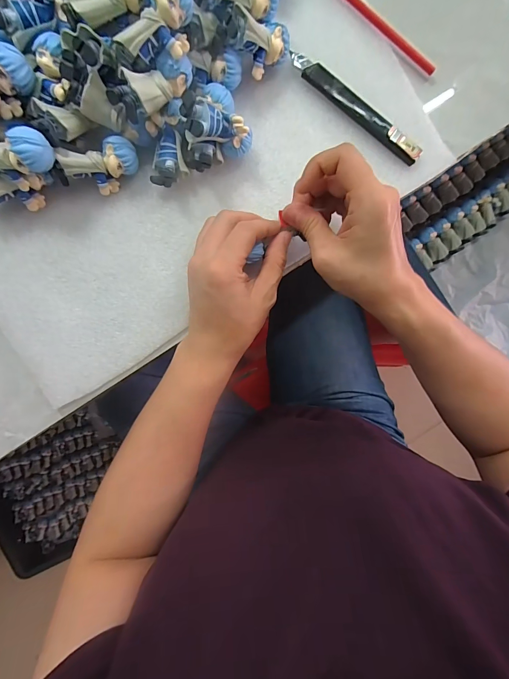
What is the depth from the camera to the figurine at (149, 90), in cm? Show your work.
Edge pixels: (106, 85), (190, 85)
Physical size parallel to the image plane ≈ 5.8 cm
Size in the image = 190 - 106 = 84 px
Focal length ≈ 330 px
Depth = focal length · physical size / size in the image = 330 · 5.8 / 84 = 22.8 cm
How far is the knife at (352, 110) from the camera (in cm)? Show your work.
Edge pixels: (289, 53), (418, 159)
Physical size parallel to the image plane ≈ 14.4 cm
Size in the image = √((418 - 289)² + (159 - 53)²) = 167 px
Depth = focal length · physical size / size in the image = 330 · 14.4 / 167 = 28.5 cm
